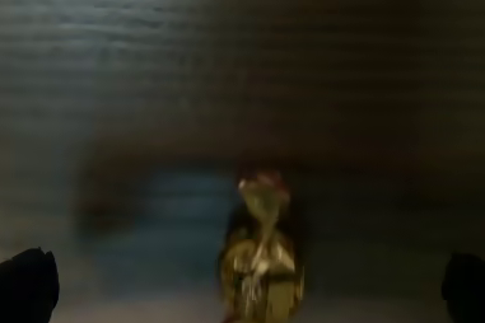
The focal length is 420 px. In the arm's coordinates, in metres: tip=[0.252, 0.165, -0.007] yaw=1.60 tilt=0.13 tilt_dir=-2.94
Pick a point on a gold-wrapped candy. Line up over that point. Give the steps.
Gold-wrapped candy: at (257, 260)
Going straight down, the gripper lands at: (256, 253)
Offset right in the image: about 0.000 m
Offset up in the image: about -0.001 m
Image right, in the arm's axes = (cos(yaw), sin(yaw)) = (cos(1.60), sin(1.60)) = (-0.029, 1.000)
Image up, in the arm's axes = (-sin(yaw), cos(yaw)) = (-1.000, -0.029)
Move = offset right * image right + offset up * image up = 0.000 * (-0.029, 1.000) + (-0.001) * (-1.000, -0.029) = (0.001, 0.000) m
Target = tip + move = (0.252, 0.165) + (0.001, 0.000) = (0.253, 0.165) m
Distance to move = sqrt(0.001^2 + 0.000^2) = 0.001 m
Already lined up (within 0.02 m)? 0.001 < 0.02, so yes
